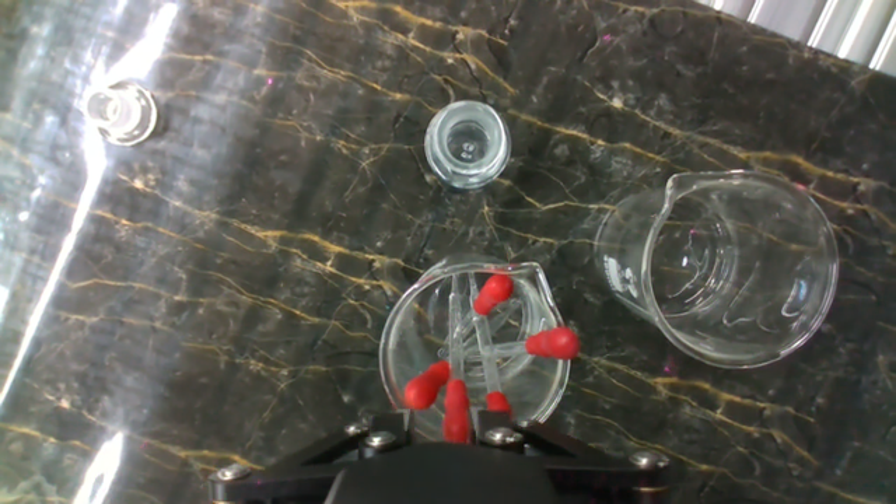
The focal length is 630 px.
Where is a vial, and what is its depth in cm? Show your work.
Position in the image: (468, 135)
Edge pixels: (444, 109), (491, 179)
Size in pixels = sqrt((491 - 444)^2 + (179 - 109)^2) = 84 px
Actual size ≈ 4.2 cm
Distance from the camera = focal length * actual size / size in pixels = 630 * 4.2 / 84 = 31.5 cm
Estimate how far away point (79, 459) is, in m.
0.40
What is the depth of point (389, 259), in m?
0.38
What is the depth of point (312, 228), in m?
0.38
